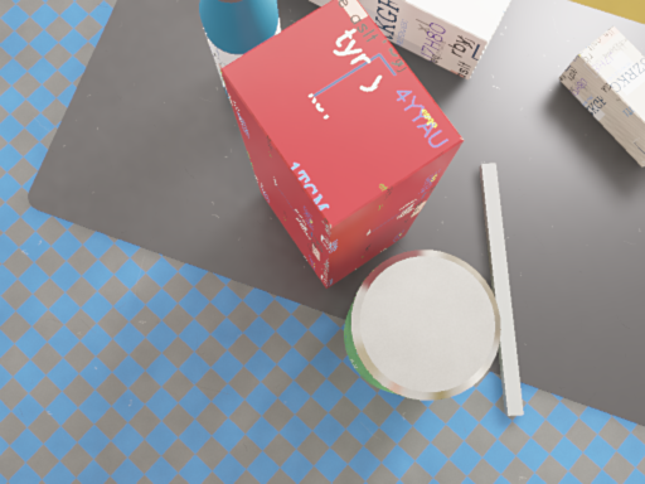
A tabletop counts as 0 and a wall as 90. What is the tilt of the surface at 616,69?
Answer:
Approx. 0 degrees.
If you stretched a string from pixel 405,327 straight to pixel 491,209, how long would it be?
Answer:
Approx. 15.3 cm.
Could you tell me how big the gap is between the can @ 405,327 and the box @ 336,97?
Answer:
Approx. 1.5 cm.
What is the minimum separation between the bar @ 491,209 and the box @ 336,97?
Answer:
Approx. 5.5 cm.
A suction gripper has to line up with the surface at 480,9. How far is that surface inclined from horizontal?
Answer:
Approx. 0 degrees.
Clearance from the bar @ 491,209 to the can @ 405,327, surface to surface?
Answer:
Approx. 2.6 cm.
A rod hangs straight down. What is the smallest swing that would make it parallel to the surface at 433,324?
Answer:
Approx. 90 degrees.
